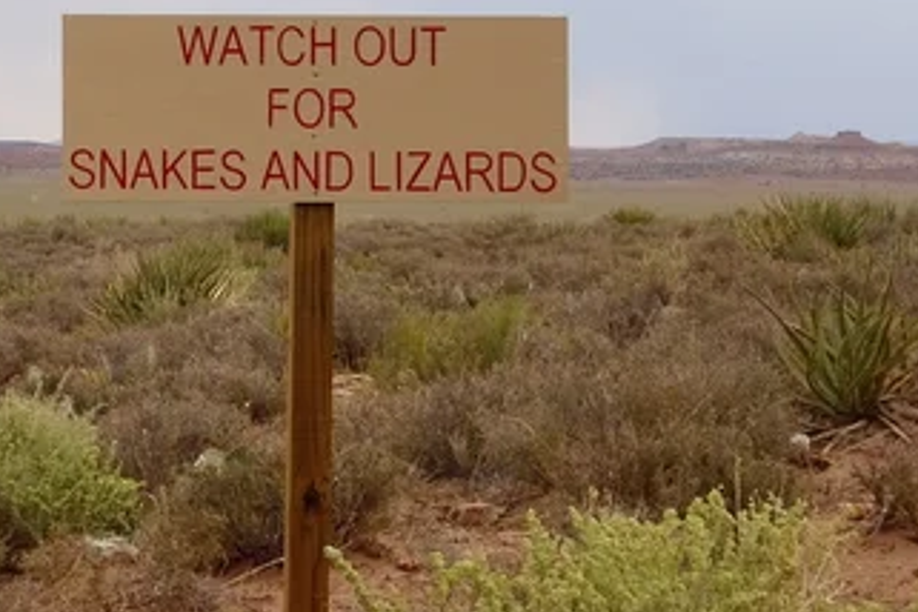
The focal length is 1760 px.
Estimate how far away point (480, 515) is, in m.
8.133
